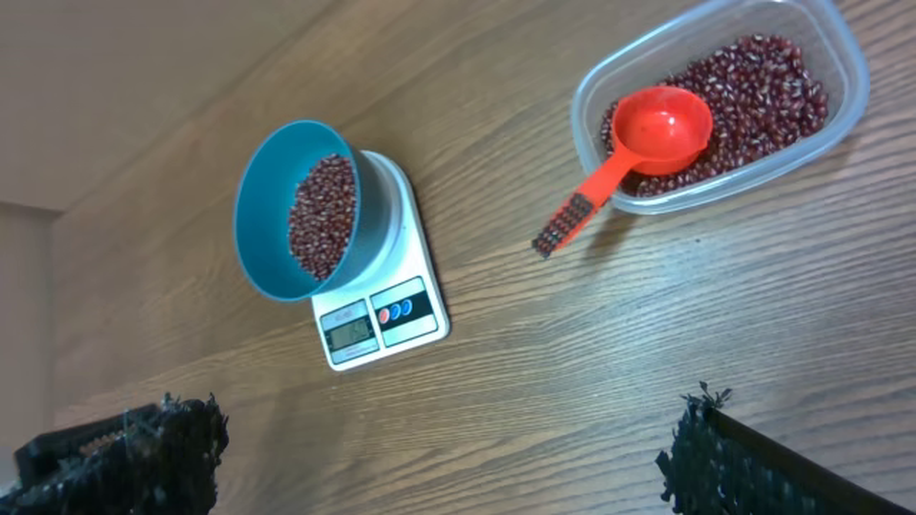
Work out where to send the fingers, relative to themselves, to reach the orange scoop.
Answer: 5.9 inches right, 0.9 inches up and 11.0 inches forward from the fingertips.
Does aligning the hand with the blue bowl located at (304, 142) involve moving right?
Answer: No.
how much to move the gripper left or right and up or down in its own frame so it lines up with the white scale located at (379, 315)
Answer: The in-plane displacement from the gripper axis to the white scale located at (379, 315) amounts to 3.0 inches left and 7.0 inches down.
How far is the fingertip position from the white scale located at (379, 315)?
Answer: approx 15.0 inches
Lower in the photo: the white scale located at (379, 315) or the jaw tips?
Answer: The jaw tips are lower in the photo.
